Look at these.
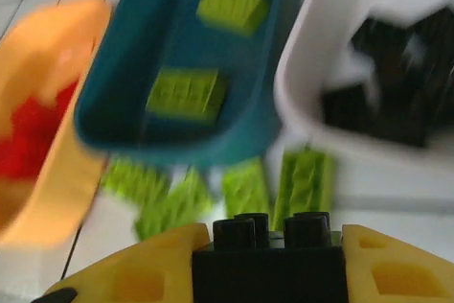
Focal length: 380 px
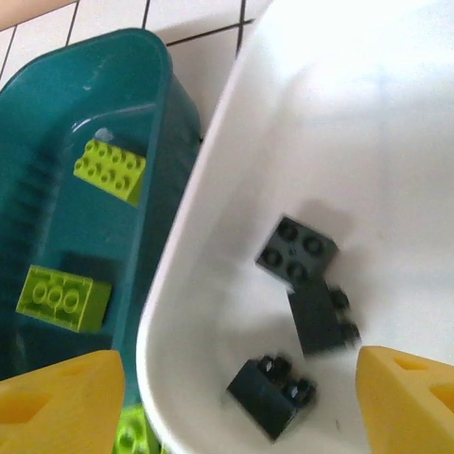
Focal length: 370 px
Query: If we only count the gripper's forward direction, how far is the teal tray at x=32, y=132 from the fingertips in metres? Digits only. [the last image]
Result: 0.235
